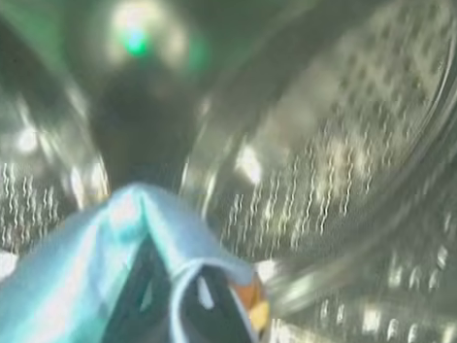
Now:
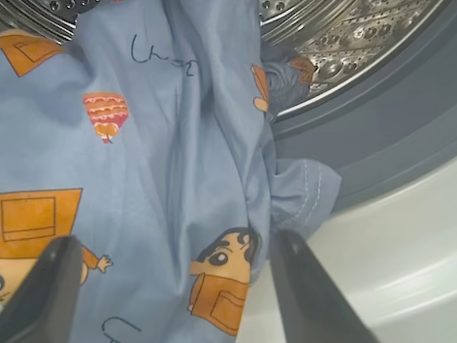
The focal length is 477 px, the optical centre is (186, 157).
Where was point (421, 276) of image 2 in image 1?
out of view
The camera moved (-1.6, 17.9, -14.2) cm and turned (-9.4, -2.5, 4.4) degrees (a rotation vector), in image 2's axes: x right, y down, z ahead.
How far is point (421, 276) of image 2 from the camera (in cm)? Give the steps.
Match in image 1: out of view, so can't triangulate
Depth ~ 25.0 cm
